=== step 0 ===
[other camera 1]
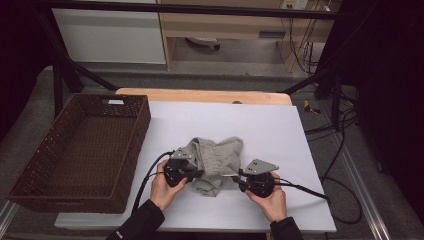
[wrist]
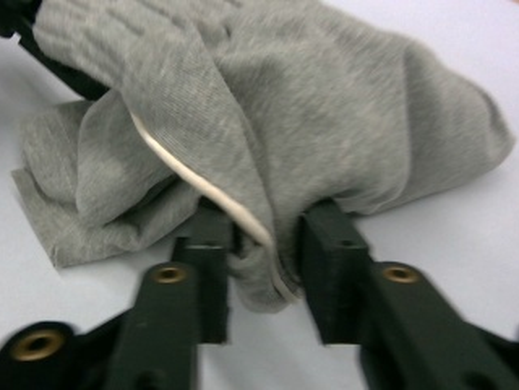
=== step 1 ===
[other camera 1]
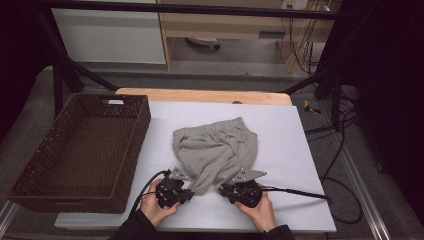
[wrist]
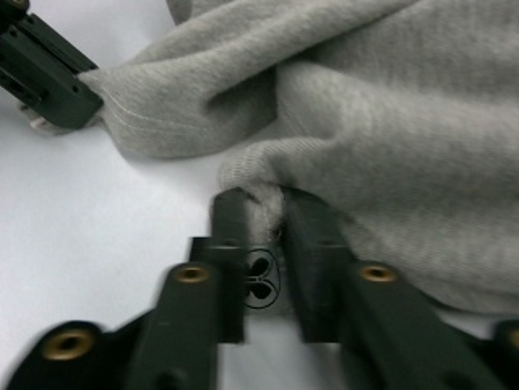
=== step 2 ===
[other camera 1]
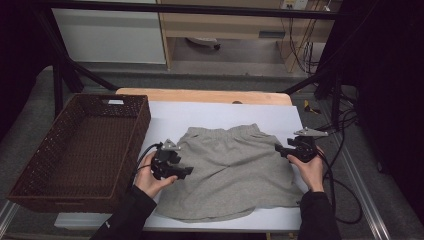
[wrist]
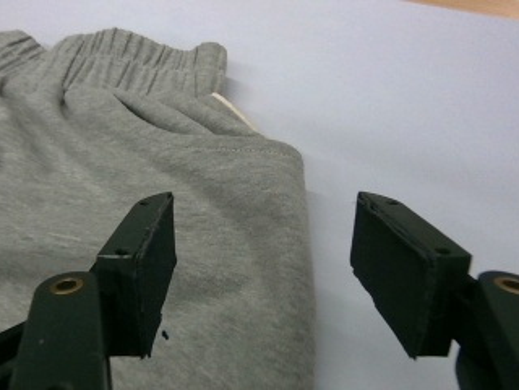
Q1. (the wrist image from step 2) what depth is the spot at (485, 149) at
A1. 18.9 centimetres

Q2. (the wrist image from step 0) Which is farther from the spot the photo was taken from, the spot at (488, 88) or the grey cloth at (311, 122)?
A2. The spot at (488, 88)

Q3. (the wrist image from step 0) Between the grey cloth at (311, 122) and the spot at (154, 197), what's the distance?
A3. 6.8 centimetres

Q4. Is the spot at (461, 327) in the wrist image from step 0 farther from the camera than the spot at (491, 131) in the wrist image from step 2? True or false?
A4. False

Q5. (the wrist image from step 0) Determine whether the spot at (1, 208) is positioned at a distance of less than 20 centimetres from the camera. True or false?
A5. True

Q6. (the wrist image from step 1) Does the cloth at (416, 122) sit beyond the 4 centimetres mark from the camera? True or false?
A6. True

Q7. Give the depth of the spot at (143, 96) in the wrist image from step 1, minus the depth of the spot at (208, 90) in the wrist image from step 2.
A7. -10.3 centimetres

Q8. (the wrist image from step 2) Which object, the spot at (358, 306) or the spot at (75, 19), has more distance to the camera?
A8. The spot at (75, 19)

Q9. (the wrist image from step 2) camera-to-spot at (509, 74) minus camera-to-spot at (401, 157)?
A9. 3.4 centimetres

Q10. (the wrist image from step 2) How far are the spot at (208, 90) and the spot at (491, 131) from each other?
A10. 15.9 centimetres

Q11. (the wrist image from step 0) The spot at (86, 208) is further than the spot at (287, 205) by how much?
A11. 2.8 centimetres

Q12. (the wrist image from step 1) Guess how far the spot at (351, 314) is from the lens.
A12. 6.4 centimetres

